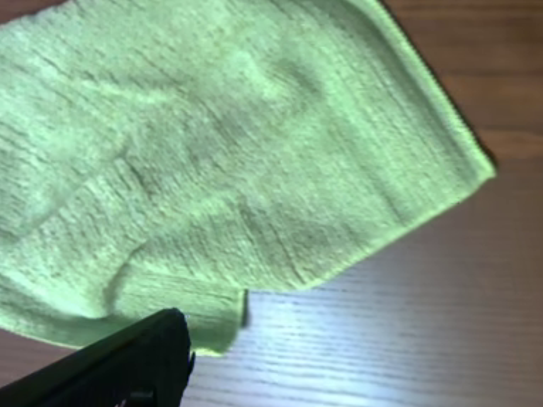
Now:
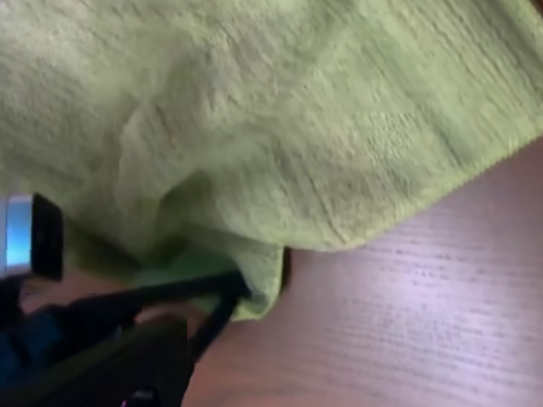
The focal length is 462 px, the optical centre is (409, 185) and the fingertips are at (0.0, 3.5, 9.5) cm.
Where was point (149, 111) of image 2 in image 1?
[122, 170]
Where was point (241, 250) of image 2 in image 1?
[203, 295]
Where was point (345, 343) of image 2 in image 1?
[288, 374]
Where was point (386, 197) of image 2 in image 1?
[342, 246]
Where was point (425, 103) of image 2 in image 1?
[375, 174]
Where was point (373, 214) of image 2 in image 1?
[331, 260]
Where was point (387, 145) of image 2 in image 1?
[342, 205]
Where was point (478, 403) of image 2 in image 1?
out of view
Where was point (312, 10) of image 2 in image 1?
[293, 101]
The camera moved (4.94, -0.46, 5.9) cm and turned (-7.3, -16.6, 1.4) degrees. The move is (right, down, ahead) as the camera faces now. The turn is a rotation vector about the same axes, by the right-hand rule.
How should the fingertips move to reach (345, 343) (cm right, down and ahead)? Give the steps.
Same point in image 1: (288, 374)
Lens distortion: small
Without the rotation = (288, 374) rotated by (7.3, 16.6, -1.4) degrees = (430, 305)
Disparity in x = 430 - 345 = 85 px
Pixels from centre = 430 - 409 = 21 px
Depth = (focal length · move right - pixels from centre · move ahead) / disparity = (462 · 4.94 - 21 · 5.9) / 85 = (2282.28 - 123.9) / 85 = 2158.38 / 85 = 25.4 cm
Right of the camera = (x - centre x) · depth / focal length = (345 - 409) · 25.4 / 462 = -3.5 cm
Down from the camera = (y - centre y) · depth / focal length = (343 - 185) · 25.4 / 462 = 8.7 cm
From the fingertips = (right, down, depth) - fingertips = (-3.5, 8.7, 25.4) - (0.0, 3.5, 9.5) = (-3.5, 5.2, 15.9) cm
If I closed now, would that point be between the fingertips? no
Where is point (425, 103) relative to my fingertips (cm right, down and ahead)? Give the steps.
Same point in image 1: (375, 174)
Lens distortion: small
Without the rotation = (375, 174) rotated by (7.3, 16.6, -1.4) degrees = (510, 113)
Disparity in x = 510 - 425 = 85 px
Pixels from centre = 510 - 409 = 101 px
Depth = (focal length · move right - pixels from centre · move ahead) / disparity = (462 · 4.94 - 101 · 5.9) / 85 = (2282.28 - 595.9) / 85 = 1686.38 / 85 = 19.8 cm
Right of the camera = (x - centre x) · depth / focal length = (425 - 409) · 19.8 / 462 = 0.7 cm
Down from the camera = (y - centre y) · depth / focal length = (103 - 185) · 19.8 / 462 = -3.5 cm
From the fingertips = (right, down, depth) - fingertips = (0.7, -3.5, 19.8) - (0.0, 3.5, 9.5) = (0.7, -7.0, 10.3) cm
If I closed now, would that point be between the fingertips? no
